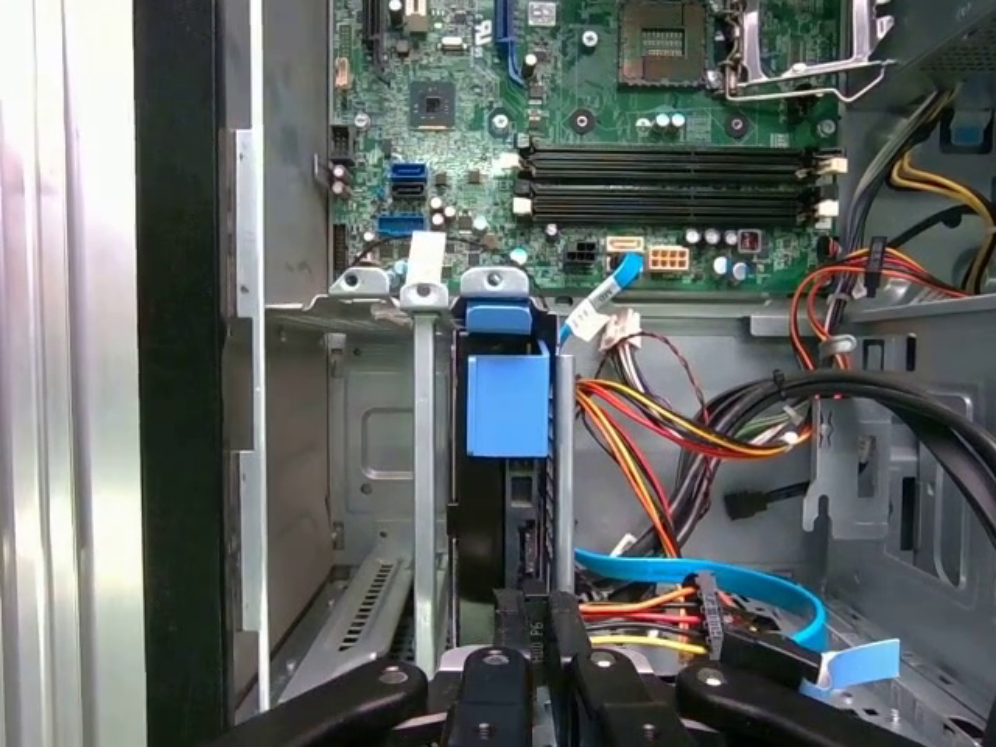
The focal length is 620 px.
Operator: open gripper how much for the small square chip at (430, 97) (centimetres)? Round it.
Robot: The small square chip at (430, 97): about 2 centimetres.
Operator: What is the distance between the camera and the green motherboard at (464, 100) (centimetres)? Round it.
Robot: It's 29 centimetres away.
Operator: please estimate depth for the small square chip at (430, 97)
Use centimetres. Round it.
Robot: 29 centimetres, roughly.
